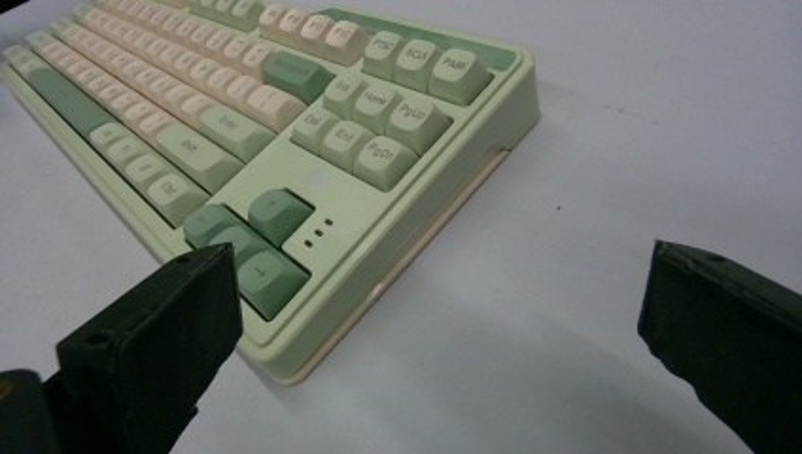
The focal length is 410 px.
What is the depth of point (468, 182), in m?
0.161
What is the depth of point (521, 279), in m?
0.141
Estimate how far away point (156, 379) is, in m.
0.063
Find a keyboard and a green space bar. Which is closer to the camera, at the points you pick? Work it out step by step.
Keyboard: pixel (278, 129), depth ≈ 17.6 cm
Green space bar: pixel (69, 99), depth ≈ 23.4 cm
Compare the depths: 17.6 < 23.4
Closer: keyboard
